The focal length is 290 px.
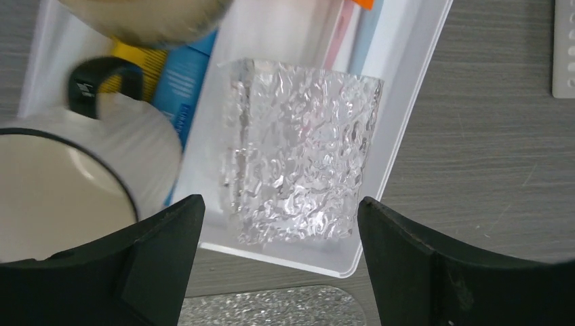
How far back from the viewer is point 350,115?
0.558ft

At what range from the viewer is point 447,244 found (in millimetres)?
84

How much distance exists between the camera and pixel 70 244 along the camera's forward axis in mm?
151

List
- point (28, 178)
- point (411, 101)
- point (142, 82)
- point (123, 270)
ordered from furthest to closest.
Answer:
point (411, 101) → point (142, 82) → point (28, 178) → point (123, 270)

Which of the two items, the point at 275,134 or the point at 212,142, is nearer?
the point at 275,134

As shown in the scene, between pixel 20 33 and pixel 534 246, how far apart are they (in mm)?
545

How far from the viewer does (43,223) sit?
0.473 ft

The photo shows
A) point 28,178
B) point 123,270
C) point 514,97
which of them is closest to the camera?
point 123,270

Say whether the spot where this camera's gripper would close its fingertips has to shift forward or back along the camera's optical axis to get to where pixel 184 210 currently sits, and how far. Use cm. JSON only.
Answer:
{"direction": "back", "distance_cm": 2.6}

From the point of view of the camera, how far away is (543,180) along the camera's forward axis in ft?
1.08

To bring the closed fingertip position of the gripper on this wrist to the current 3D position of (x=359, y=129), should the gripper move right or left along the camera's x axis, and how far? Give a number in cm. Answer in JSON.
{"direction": "right", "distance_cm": 4.8}

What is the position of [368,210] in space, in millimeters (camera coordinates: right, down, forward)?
(38, 20, 131)

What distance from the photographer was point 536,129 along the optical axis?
0.32 metres

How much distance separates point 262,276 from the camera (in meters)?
0.29

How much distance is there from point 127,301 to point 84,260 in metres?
0.02

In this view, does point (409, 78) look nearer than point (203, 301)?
Yes

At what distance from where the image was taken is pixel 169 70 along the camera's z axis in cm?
21.2

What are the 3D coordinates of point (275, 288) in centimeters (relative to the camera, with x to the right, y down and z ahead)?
(-0.8, 12.1, 29.3)

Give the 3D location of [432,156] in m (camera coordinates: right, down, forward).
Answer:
(0.151, -0.010, 0.298)

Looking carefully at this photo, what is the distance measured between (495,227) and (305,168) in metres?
0.28

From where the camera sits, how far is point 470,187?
12.32 inches

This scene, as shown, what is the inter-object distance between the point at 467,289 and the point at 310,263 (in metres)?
0.20

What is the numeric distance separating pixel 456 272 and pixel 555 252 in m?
0.42

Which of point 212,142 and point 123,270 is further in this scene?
point 212,142

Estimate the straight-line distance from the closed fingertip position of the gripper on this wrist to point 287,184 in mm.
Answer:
36

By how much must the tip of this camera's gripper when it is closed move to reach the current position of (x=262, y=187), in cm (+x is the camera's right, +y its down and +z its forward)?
(-1.1, -0.5, 3.8)

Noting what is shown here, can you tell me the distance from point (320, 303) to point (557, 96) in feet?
1.09
